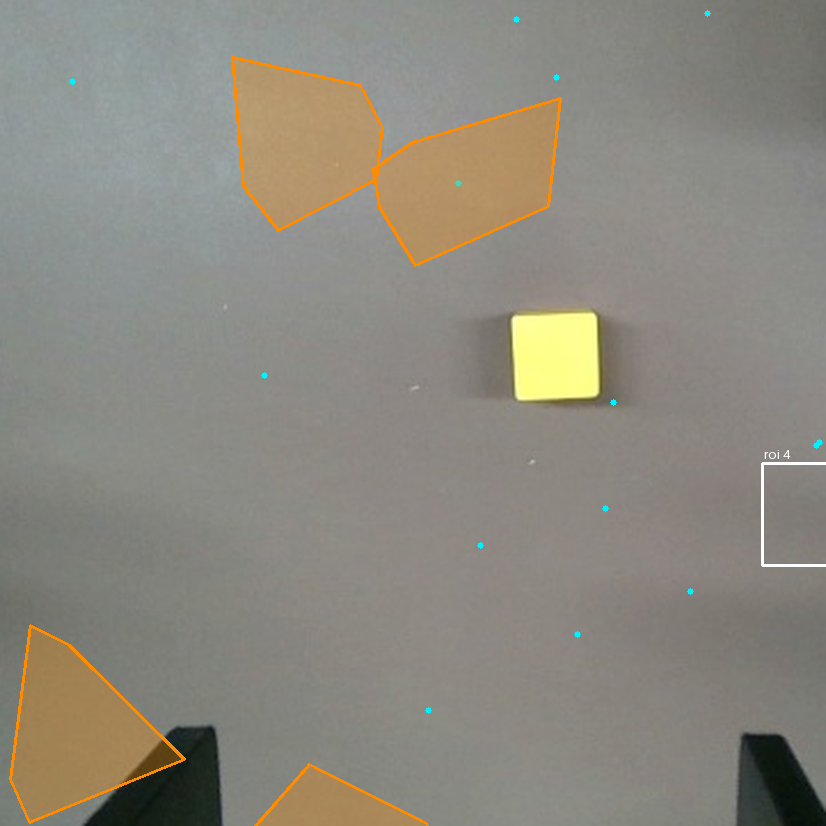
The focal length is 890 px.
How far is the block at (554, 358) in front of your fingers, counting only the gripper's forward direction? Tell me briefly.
Still 0.361 metres.
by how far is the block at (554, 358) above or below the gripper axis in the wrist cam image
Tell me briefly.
0.062 metres up in the tool frame.
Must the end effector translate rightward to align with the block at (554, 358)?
Yes
